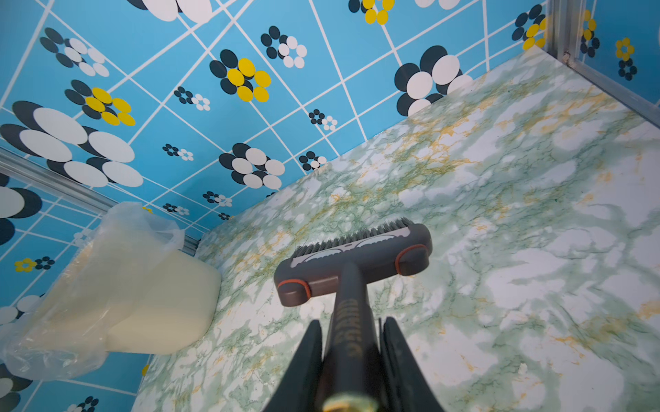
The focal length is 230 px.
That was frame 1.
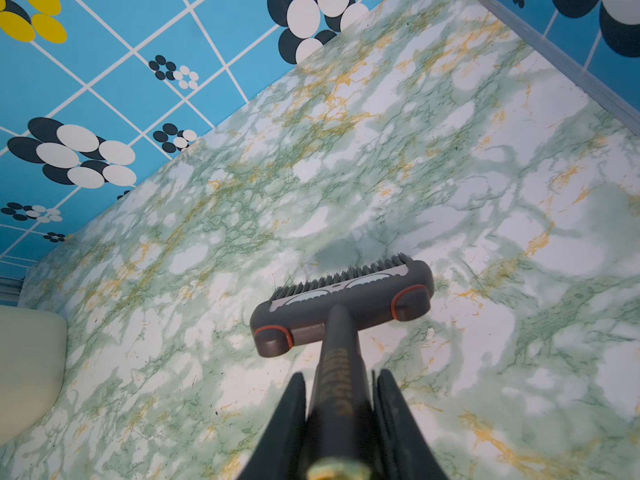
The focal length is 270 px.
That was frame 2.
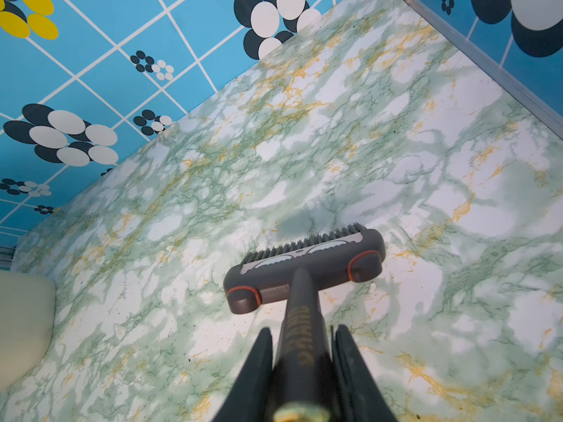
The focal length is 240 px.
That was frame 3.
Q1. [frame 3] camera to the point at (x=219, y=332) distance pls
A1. around 33.7 centimetres

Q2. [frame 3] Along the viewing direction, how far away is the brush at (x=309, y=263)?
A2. around 16.1 centimetres

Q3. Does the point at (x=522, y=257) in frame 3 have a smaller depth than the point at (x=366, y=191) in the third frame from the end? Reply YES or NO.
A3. YES

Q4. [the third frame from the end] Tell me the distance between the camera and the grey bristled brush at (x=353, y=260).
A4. around 16.4 centimetres

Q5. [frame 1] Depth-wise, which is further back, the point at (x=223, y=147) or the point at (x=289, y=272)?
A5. the point at (x=223, y=147)

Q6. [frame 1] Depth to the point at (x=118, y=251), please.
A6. around 43.9 centimetres

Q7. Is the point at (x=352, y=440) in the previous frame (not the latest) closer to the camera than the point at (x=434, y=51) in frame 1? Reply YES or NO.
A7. YES

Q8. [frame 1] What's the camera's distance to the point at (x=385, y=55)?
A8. around 46.6 centimetres

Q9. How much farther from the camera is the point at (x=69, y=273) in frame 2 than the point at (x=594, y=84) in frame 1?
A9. 21.3 centimetres

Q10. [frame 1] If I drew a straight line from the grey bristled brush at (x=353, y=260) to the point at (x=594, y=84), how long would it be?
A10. around 54.8 centimetres

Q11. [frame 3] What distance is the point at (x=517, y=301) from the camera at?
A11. around 20.4 centimetres

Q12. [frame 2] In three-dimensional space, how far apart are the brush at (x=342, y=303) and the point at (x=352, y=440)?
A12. around 9.5 centimetres

